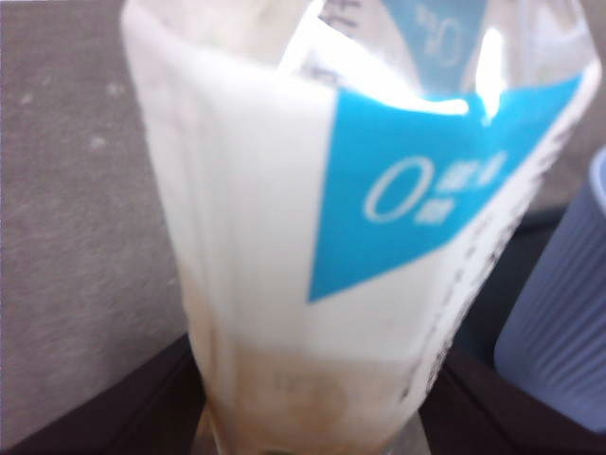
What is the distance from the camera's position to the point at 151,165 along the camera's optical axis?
0.967 feet

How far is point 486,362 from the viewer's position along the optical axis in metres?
0.21

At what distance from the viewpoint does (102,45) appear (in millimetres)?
402

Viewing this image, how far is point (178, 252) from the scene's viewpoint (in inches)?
2.87

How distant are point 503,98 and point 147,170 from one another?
0.22 metres

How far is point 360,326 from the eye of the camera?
0.06 m

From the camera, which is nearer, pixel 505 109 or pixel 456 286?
pixel 456 286

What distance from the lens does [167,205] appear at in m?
0.08

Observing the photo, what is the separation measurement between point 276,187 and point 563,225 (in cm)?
12.6

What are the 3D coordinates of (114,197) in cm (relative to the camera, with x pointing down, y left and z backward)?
(-1.9, 12.3, -27.1)

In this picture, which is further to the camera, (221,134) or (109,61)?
(109,61)

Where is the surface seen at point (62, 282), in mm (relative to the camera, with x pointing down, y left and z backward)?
(29, 129, -226)

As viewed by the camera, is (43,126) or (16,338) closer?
(16,338)

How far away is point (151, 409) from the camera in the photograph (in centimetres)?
8.4

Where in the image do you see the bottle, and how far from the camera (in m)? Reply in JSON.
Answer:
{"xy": [322, 238], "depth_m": 0.063}

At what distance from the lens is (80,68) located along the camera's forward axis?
0.37 metres

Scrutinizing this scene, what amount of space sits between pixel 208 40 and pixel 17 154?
0.22 metres

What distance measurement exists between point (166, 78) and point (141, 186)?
17.2cm
